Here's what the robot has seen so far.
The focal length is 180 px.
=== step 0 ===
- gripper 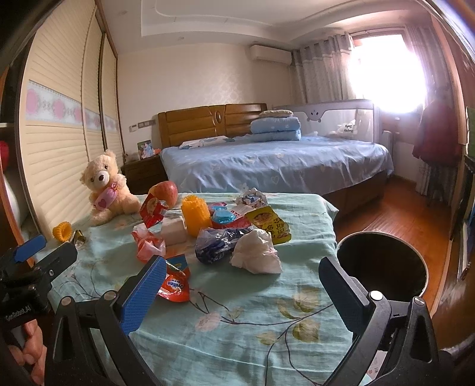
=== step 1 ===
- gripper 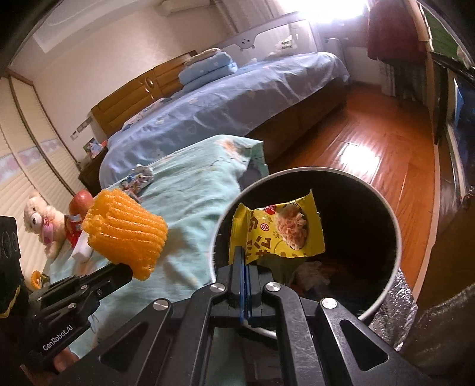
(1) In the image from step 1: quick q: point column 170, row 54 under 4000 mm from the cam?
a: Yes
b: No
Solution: a
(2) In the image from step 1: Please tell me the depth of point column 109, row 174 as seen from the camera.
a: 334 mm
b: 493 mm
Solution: b
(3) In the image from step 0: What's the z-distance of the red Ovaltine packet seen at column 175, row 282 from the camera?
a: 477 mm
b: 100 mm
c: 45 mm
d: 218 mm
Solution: d
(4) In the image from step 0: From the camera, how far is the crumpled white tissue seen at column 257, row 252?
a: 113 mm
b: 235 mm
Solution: b
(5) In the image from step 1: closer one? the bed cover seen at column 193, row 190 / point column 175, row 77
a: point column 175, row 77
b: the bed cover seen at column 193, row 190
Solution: b
